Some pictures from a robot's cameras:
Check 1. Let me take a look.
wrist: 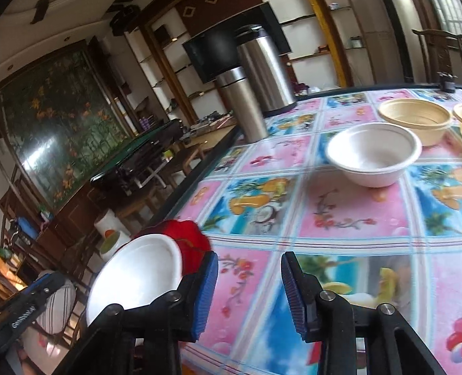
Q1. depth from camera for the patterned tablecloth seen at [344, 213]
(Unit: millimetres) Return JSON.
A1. {"value_mm": 216}

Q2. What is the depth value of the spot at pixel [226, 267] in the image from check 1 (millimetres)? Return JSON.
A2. {"value_mm": 232}

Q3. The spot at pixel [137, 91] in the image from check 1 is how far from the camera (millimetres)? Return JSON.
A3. {"value_mm": 3123}

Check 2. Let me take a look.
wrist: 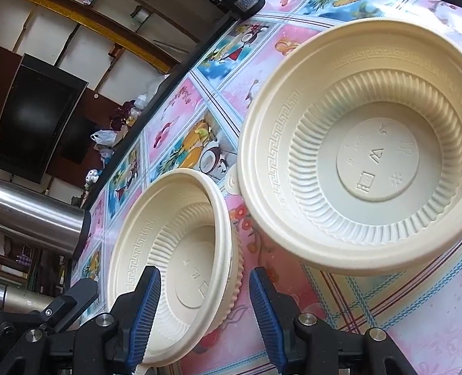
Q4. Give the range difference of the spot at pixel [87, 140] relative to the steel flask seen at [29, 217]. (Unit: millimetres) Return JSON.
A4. {"value_mm": 1745}

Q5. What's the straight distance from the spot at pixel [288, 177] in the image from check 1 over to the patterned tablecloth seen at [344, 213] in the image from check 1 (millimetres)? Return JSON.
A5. {"value_mm": 123}

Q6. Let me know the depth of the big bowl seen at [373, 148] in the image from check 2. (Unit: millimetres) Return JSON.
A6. {"value_mm": 133}

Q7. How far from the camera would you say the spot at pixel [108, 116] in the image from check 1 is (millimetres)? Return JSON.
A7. {"value_mm": 2806}

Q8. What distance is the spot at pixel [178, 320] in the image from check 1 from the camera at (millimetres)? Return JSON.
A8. {"value_mm": 65}

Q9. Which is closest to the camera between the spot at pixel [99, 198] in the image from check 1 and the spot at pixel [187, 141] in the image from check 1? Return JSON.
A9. {"value": "spot at pixel [187, 141] in the image from check 1"}

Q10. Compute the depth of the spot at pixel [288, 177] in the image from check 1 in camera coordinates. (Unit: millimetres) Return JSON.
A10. {"value_mm": 323}

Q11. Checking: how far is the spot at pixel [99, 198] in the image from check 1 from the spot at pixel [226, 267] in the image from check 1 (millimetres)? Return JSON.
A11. {"value_mm": 2825}

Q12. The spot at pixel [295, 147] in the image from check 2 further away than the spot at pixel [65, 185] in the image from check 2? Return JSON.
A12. {"value": false}

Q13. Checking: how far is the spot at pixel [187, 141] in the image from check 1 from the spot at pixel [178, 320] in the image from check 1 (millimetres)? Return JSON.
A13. {"value_mm": 2048}

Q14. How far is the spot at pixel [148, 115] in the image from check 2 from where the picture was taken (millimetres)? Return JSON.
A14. {"value_mm": 463}

